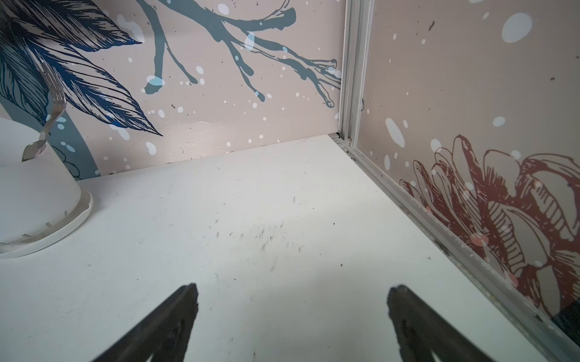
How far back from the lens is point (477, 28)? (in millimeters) around 232 mm
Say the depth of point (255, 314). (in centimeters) around 19.1 cm
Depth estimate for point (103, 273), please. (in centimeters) around 22.8 cm
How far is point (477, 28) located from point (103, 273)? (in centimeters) around 49.8 cm
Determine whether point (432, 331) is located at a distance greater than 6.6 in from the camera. no
